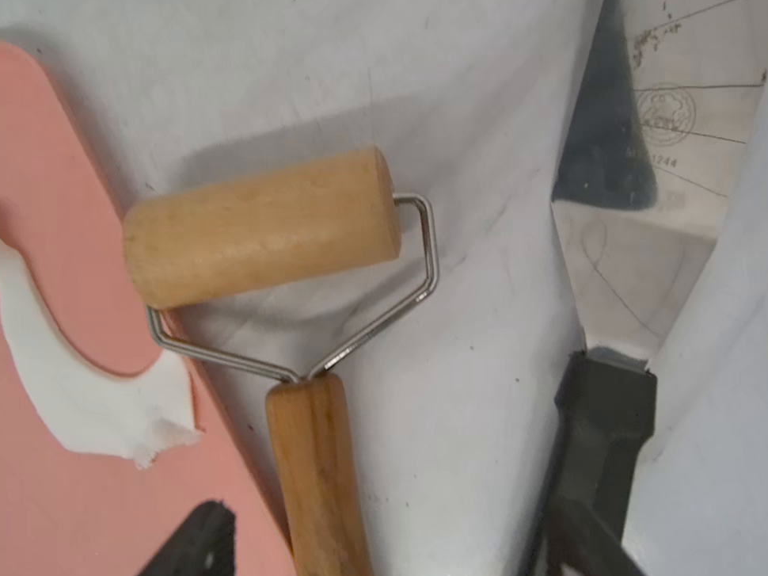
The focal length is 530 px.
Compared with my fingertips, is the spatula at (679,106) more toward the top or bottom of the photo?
Top
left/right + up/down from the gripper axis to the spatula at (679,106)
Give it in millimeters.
Right 109 mm / up 35 mm
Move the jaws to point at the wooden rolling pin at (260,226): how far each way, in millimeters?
Left 45 mm / up 9 mm
